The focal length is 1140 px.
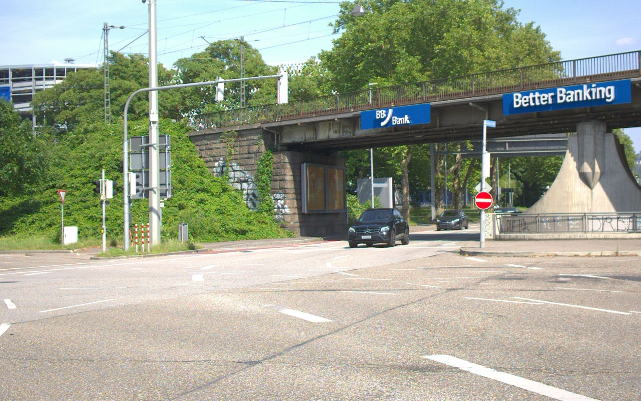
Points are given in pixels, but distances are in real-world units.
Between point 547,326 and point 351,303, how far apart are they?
373cm

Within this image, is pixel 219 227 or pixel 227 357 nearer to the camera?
pixel 227 357

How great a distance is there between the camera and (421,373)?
8873 mm

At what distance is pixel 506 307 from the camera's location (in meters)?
14.0

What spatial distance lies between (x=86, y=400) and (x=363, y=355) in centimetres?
266

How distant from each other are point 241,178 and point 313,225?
17.0ft

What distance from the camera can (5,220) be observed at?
65.2m

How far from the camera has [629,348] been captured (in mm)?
10011

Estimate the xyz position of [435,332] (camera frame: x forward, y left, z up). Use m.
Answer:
(11.33, -1.16, -1.34)

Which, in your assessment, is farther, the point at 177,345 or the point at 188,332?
the point at 188,332

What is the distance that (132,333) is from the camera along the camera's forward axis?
1179cm

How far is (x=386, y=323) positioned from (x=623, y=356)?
307 centimetres

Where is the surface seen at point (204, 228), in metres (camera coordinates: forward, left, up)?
(58.89, 5.85, -1.63)

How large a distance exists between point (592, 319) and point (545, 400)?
4943mm

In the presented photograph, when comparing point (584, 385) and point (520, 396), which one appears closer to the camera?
point (520, 396)

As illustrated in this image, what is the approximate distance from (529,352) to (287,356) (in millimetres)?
2089

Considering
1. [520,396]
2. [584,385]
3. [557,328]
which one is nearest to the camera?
[520,396]

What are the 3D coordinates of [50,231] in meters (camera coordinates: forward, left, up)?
(61.01, 14.28, -1.85)

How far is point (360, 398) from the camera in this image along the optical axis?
7.85 m

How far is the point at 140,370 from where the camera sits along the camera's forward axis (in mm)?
9302

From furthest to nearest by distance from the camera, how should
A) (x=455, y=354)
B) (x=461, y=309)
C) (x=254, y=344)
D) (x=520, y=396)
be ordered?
(x=461, y=309), (x=254, y=344), (x=455, y=354), (x=520, y=396)

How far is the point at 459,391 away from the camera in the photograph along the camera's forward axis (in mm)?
8046

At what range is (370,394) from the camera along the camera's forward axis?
8.02 metres
